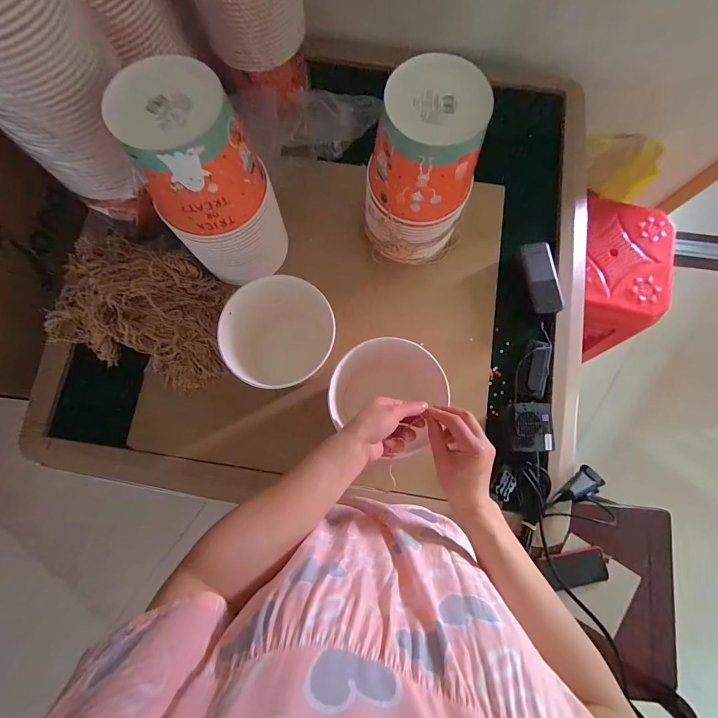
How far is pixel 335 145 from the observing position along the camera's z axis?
0.688m

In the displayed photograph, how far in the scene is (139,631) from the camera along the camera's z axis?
273 mm

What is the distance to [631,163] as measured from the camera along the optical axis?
0.955 m

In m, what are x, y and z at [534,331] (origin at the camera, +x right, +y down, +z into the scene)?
(0.307, -0.048, 0.620)

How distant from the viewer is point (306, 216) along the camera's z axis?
2.545 ft

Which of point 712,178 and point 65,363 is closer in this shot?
point 65,363

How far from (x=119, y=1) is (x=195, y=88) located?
0.188 meters

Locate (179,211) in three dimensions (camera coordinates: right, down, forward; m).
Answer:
(-0.223, -0.184, 0.443)

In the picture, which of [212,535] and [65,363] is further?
[65,363]

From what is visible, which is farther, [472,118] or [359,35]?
[359,35]

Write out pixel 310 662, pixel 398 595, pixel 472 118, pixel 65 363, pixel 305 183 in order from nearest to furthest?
pixel 310 662 → pixel 398 595 → pixel 472 118 → pixel 65 363 → pixel 305 183

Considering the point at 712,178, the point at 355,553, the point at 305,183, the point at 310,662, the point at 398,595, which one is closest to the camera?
the point at 310,662

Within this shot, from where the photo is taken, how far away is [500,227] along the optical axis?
0.663m

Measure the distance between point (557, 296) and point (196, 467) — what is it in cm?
70.2

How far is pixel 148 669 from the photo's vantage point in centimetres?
23.6

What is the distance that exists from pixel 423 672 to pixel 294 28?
2.740 ft

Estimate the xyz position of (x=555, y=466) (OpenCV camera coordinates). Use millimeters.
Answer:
(331, 180, 598)

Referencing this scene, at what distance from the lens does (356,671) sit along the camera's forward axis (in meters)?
0.231

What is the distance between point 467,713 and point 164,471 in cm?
56.6

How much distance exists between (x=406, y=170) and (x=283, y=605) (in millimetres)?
484

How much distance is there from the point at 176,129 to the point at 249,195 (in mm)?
108

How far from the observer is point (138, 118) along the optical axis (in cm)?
37.6

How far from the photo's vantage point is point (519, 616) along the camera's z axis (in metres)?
0.364
